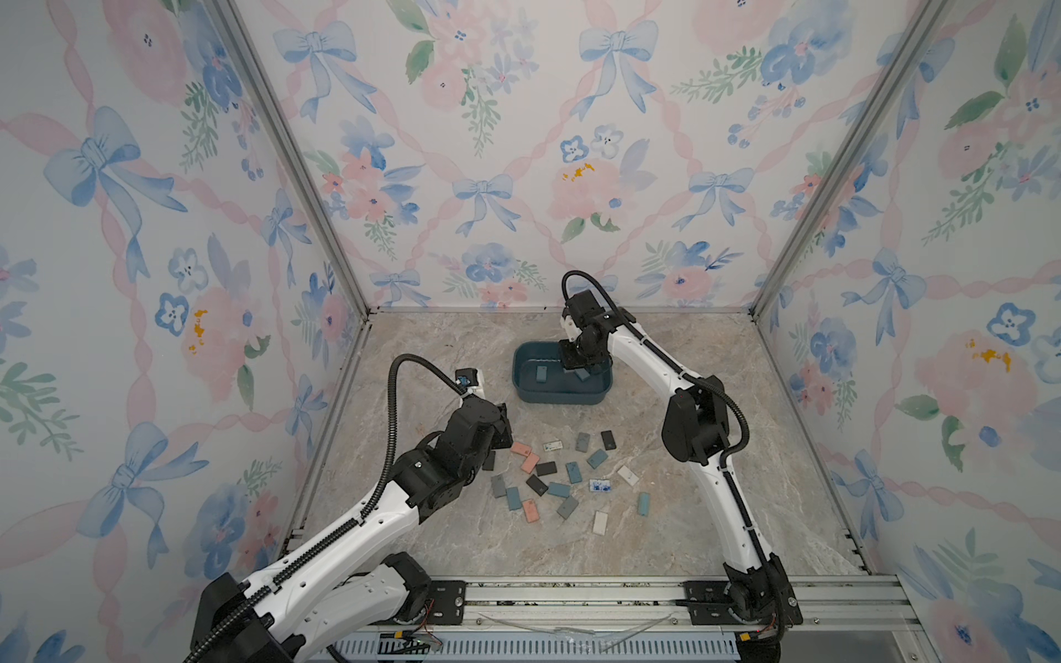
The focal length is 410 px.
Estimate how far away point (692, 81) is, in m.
0.808
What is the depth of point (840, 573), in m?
0.794
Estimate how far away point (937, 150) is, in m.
0.711
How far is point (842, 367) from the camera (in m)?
0.930
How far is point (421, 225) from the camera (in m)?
1.044
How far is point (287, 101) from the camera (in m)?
0.820
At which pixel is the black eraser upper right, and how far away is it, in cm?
(607, 437), 96.5 cm
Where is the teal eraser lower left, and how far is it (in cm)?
(514, 494), 88.5 cm
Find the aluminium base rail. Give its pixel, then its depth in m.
(578, 620), 0.742 m
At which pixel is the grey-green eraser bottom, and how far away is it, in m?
(567, 507), 0.863 m
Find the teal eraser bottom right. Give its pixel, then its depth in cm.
(644, 498), 87.2 cm
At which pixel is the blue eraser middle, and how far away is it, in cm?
(575, 476), 90.4 cm
